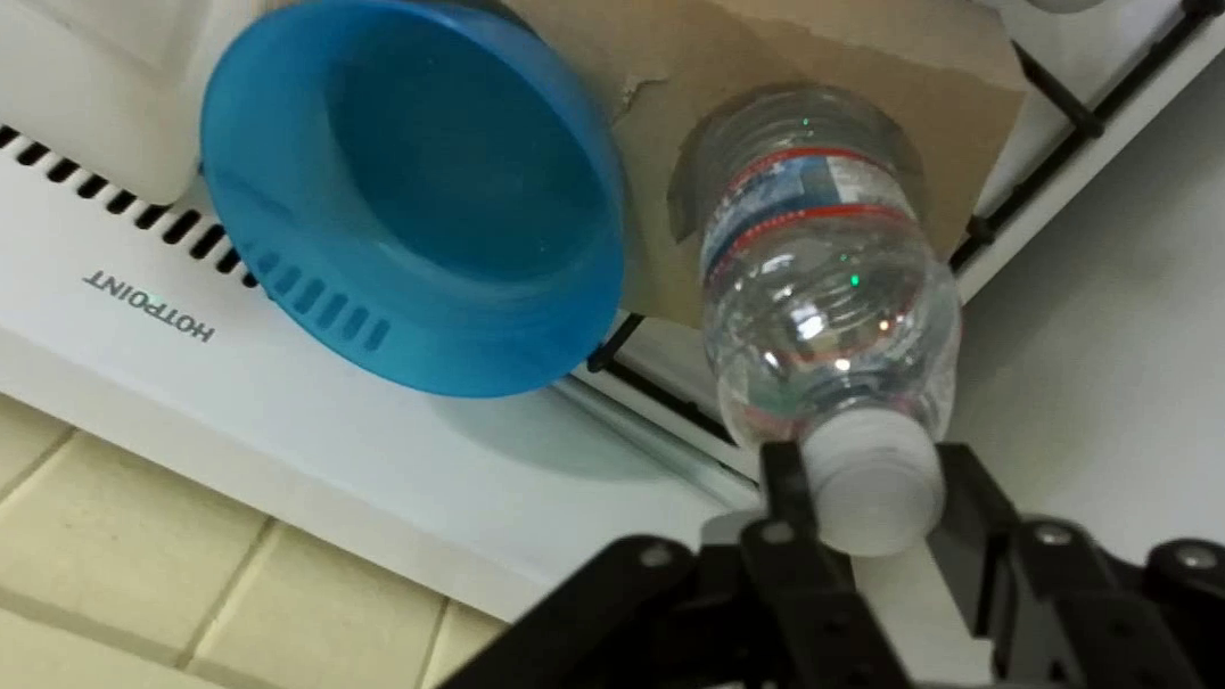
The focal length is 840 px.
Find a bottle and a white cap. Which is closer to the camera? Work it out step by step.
Bottle: at (833, 317), depth: about 18.4 cm
White cap: at (869, 453), depth: about 15.5 cm
Depths: 15.5 < 18.4
Closer: white cap
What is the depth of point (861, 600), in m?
0.104
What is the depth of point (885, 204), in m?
0.198
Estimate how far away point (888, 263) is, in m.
0.186
